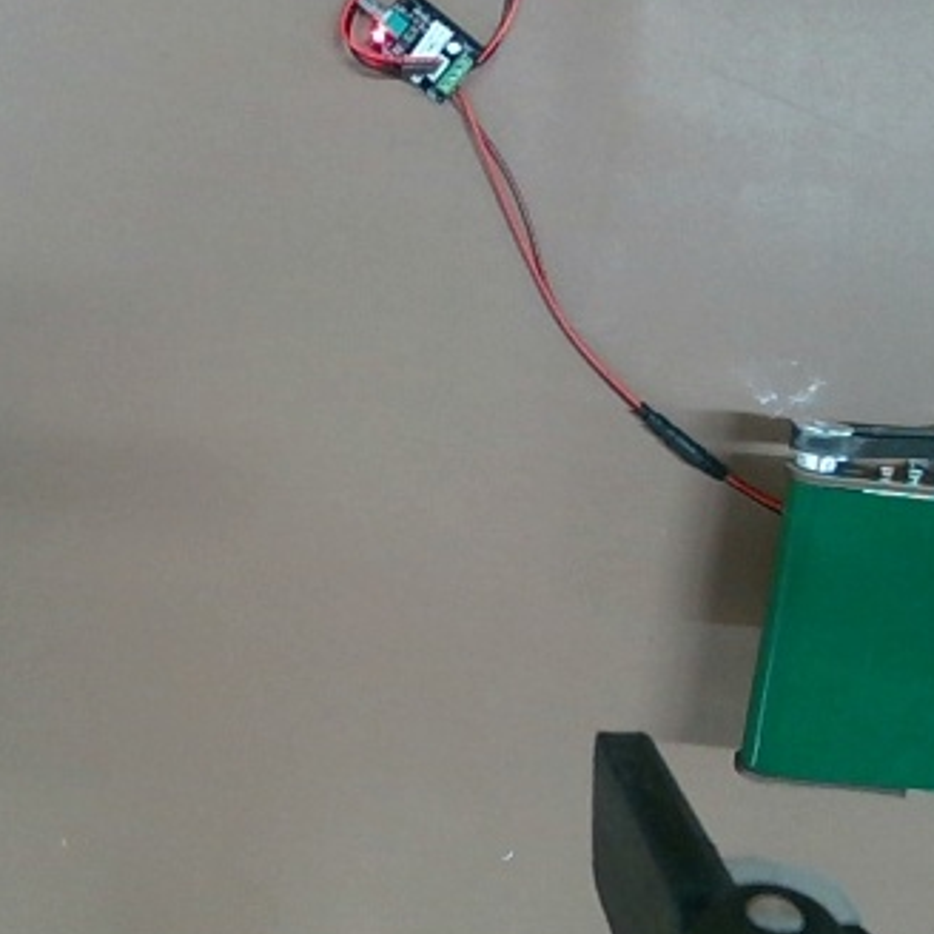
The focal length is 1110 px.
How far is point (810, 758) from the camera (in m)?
0.539
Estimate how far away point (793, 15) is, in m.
0.550
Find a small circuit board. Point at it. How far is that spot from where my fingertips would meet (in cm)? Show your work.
Where the fingertips would meet: at (275, 762), depth ≈ 16.4 cm
Small circuit board: at (414, 32), depth ≈ 54.4 cm
Forward = object depth - fingertip depth = 54.4 - 16.4 = 38.0 cm
Right of the fingertips ≈ 4.4 cm
Down from the fingertips ≈ -21.6 cm
Total distance = √(forward² + right² + down²) = √(38.0² + 4.4² + (-21.6)²) = 43.9 cm
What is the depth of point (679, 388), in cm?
58.1
